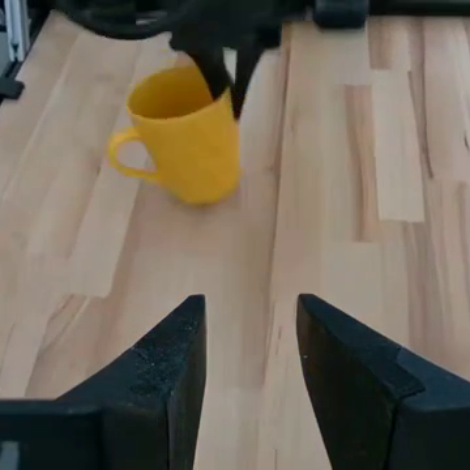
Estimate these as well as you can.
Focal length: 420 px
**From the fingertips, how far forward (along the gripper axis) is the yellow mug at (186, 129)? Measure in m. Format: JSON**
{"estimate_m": 0.235}

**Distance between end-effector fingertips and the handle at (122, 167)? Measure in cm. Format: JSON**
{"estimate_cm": 35.0}

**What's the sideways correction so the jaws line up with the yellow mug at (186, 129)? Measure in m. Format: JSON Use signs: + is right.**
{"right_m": -0.032}

